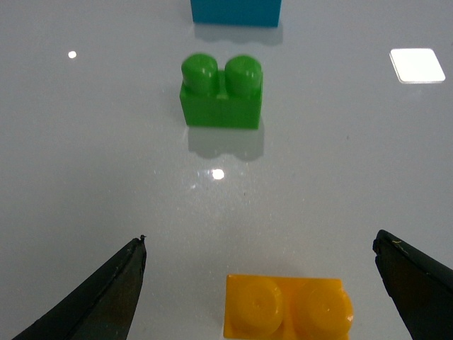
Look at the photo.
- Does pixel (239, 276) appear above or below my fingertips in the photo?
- below
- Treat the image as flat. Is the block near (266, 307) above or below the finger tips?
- below
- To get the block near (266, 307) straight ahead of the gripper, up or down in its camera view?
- down
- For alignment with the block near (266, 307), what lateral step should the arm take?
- right: 9 millimetres
